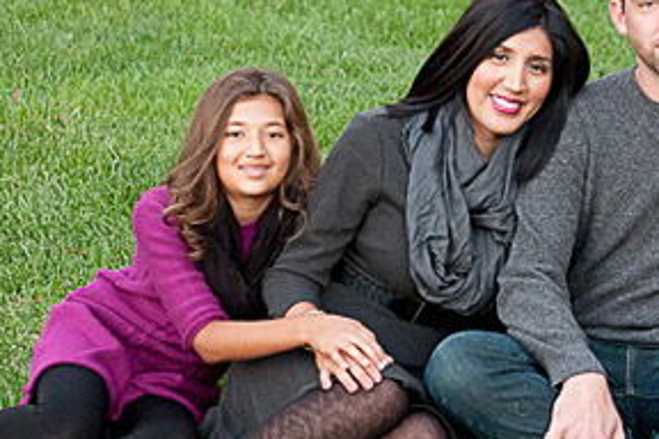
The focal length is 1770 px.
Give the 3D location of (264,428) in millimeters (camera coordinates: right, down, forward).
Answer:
(-120, 388, 3307)

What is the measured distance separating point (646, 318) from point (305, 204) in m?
0.74

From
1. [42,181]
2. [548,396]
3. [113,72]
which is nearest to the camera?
[548,396]

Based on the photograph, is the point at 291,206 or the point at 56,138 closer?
the point at 291,206

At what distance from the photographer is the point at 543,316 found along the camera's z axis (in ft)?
11.2

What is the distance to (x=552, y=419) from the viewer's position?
10.9ft

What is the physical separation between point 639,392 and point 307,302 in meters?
0.69

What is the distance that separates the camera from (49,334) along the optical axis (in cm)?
361

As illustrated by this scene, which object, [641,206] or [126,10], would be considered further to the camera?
[126,10]

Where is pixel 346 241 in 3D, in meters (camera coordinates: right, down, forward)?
(0.04, 0.04, 3.59)

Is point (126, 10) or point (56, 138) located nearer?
point (56, 138)

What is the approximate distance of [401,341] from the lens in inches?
140

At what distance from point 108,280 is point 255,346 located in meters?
0.44

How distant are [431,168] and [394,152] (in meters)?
0.10

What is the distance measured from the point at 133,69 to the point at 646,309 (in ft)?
11.4

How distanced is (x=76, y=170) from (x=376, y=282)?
1.98 meters

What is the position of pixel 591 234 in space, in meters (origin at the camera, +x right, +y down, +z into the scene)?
(0.53, 0.03, 3.59)

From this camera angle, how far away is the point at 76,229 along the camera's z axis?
4.92 metres

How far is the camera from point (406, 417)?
134 inches

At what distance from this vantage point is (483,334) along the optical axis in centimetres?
344

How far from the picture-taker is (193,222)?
360 cm

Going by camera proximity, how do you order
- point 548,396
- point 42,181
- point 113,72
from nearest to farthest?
point 548,396, point 42,181, point 113,72

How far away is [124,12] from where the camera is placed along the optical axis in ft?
24.9
